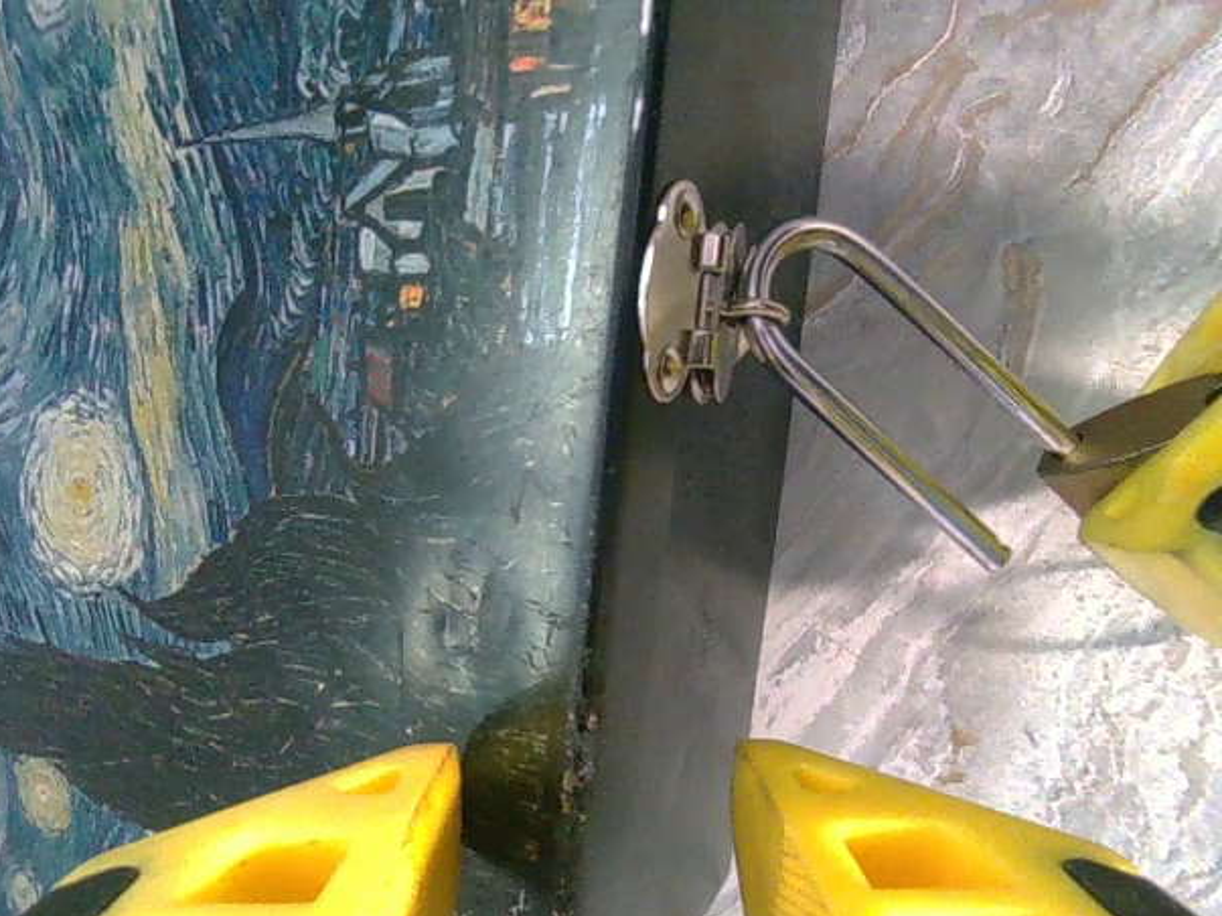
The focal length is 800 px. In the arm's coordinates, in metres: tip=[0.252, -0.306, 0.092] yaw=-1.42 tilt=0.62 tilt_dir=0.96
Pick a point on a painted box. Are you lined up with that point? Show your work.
Painted box: at (230, 406)
Where the gripper would land if lowered vertically: (594, 786)
Gap right in the image ≈ -0.047 m
Gap up in the image ≈ 0.046 m
Image right, in the arm's axes = (cos(yaw), sin(yaw)) = (cos(-1.42), sin(-1.42)) = (0.150, -0.989)
Image up, in the arm's axes = (-sin(yaw), cos(yaw)) = (0.989, 0.150)
Move = gap right × image right + gap up × image up = -0.047 × (0.150, -0.989) + 0.046 × (0.989, 0.150) = (0.038, 0.053) m
Target = tip + move = (0.252, -0.306) + (0.038, 0.053) = (0.290, -0.253) m
Length of the move = √(0.038² + 0.053²) = 0.065 m
Lined up (within 0.02 m)? 0.065 ≥ 0.02, so no
